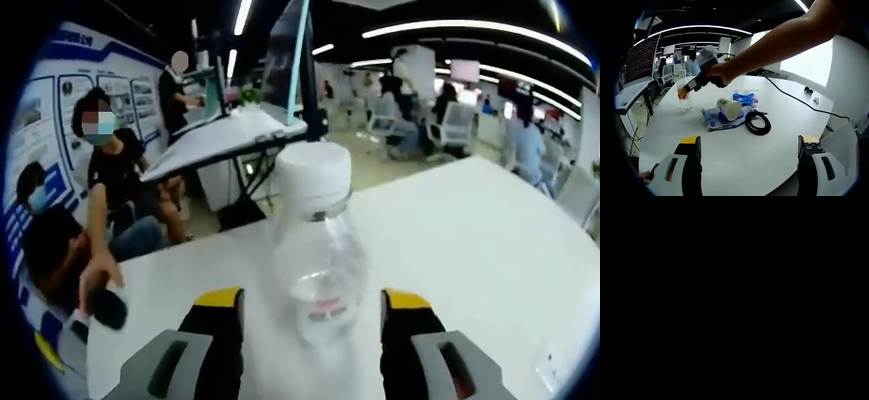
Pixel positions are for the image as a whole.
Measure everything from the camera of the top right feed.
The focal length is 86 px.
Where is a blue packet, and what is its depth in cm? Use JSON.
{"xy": [714, 119], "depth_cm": 30.2}
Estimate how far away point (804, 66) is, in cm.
203.5
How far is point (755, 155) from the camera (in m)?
0.204
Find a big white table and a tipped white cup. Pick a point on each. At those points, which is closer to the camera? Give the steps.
Big white table: pixel (730, 155), depth ~ 19.3 cm
Tipped white cup: pixel (730, 109), depth ~ 28.9 cm
Comparison: 19.3 < 28.9
Answer: big white table
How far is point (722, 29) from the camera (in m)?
3.619
